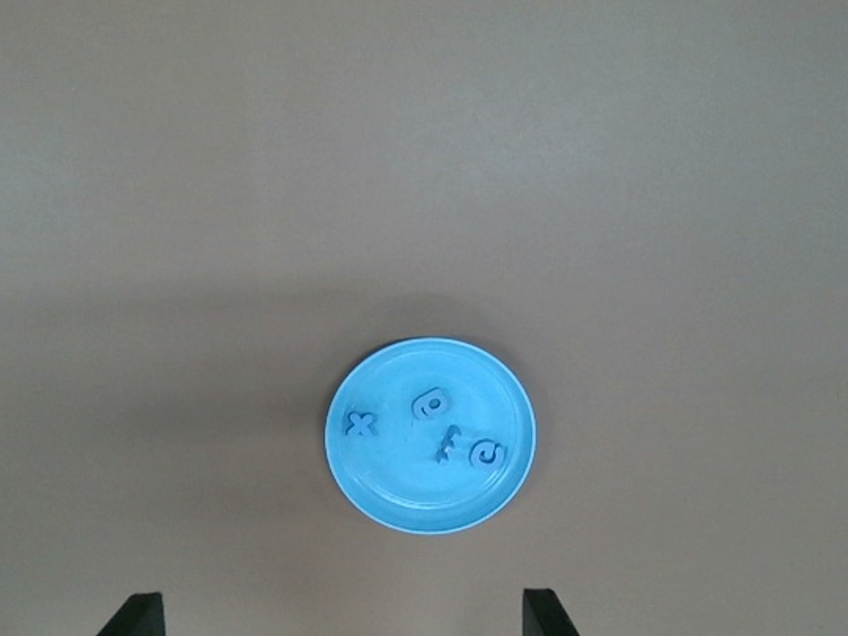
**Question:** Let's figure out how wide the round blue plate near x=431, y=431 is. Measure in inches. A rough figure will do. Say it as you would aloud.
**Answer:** Eight inches

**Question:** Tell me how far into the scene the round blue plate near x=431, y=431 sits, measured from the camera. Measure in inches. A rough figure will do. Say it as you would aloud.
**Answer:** Twenty-three inches

